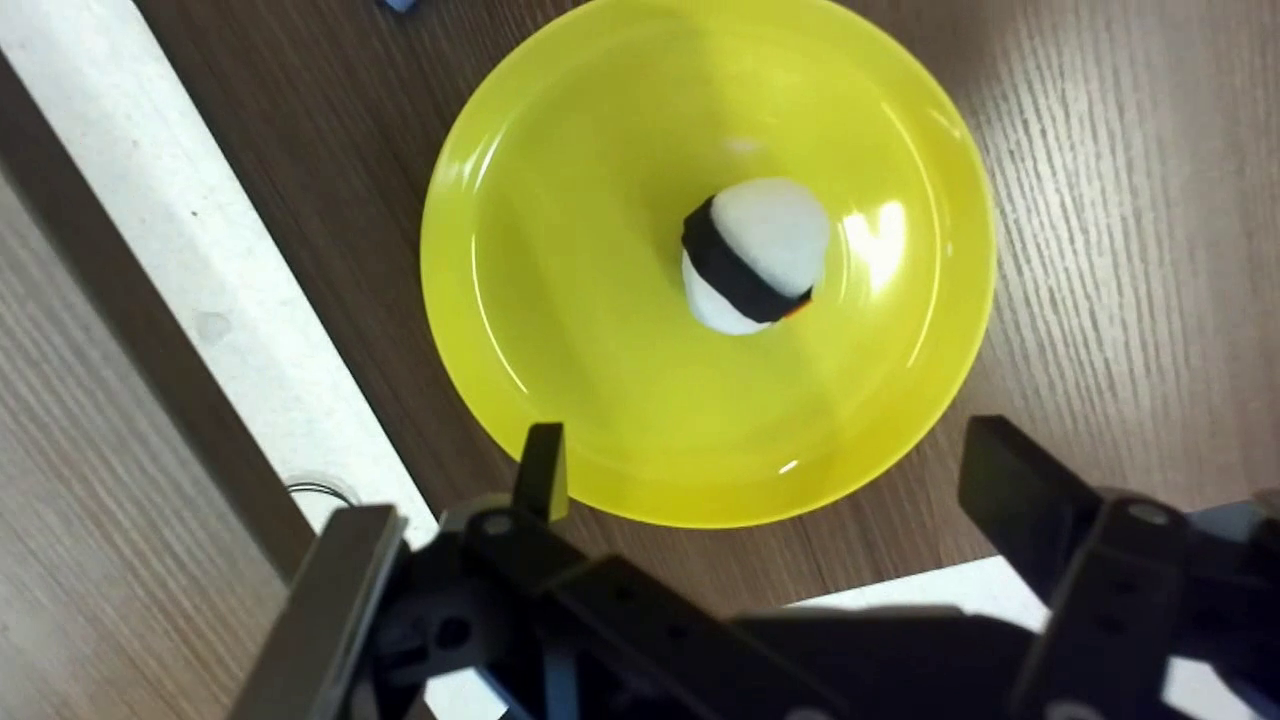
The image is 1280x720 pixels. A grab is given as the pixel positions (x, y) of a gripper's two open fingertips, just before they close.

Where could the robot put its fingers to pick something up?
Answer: [[628, 240], [876, 271]]

